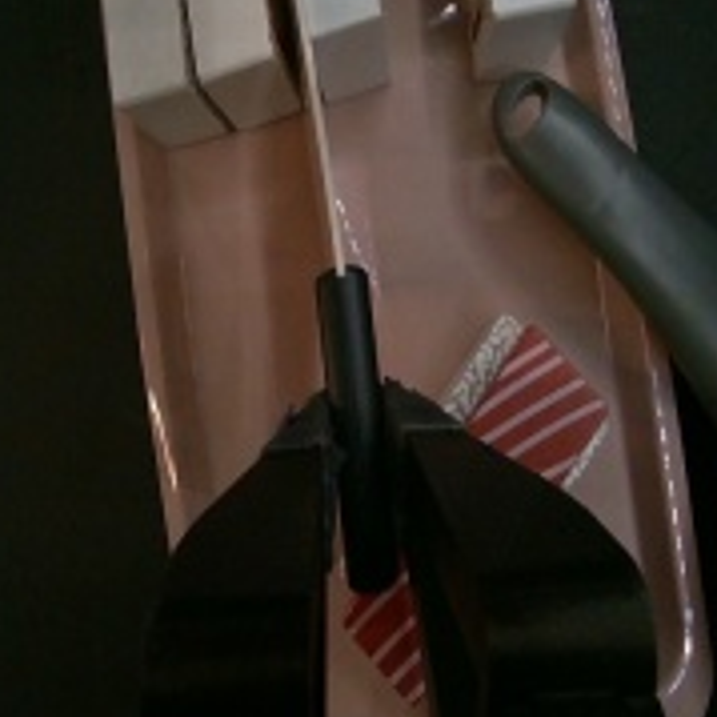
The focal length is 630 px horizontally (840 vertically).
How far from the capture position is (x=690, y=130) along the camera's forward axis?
19.8 centimetres

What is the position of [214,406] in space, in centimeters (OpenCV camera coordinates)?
(-4.6, 1.1, 19.8)

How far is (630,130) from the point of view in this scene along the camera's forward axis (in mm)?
190

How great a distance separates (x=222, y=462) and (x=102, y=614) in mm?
61

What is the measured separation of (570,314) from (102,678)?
0.578 feet

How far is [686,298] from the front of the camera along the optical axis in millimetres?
174

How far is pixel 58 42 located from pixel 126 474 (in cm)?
12.0

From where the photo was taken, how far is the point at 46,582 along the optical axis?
0.21 meters

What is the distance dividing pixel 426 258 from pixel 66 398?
0.13 meters

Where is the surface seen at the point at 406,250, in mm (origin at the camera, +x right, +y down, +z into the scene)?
(15, -26, 199)

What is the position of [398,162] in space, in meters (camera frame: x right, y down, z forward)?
(0.013, -0.047, 0.200)

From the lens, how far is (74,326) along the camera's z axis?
0.715ft

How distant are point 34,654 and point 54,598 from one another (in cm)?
1.6

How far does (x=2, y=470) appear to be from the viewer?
21.8cm

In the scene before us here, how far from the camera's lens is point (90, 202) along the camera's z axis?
21.9 cm

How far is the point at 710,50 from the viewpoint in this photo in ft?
0.65

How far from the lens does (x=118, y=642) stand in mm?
209

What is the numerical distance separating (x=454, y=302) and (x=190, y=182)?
92 mm
